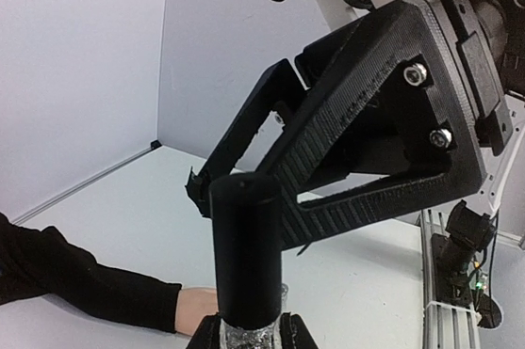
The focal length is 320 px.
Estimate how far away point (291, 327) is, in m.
0.081
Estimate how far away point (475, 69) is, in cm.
8.4
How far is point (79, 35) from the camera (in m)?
0.560
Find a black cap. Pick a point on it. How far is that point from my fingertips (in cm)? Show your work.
Where the fingertips would meet: pixel (255, 325), depth ≈ 9.4 cm
Black cap: pixel (245, 199), depth ≈ 6.6 cm
Forward = object depth - fingertip depth = 6.6 - 9.4 = -2.8 cm
Right of the fingertips ≈ -0.2 cm
Down from the fingertips ≈ -4.4 cm
Distance = √(forward² + right² + down²) = √((-2.8)² + (-0.2)² + (-4.4)²) = 5.2 cm
